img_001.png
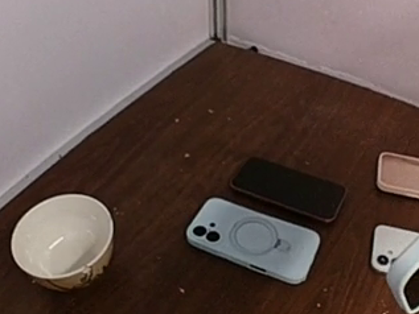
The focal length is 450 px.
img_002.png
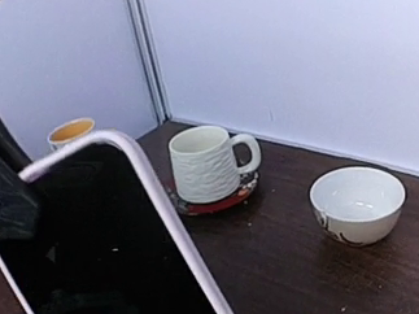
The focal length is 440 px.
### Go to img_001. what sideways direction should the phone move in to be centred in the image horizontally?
left

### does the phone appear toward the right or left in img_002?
left

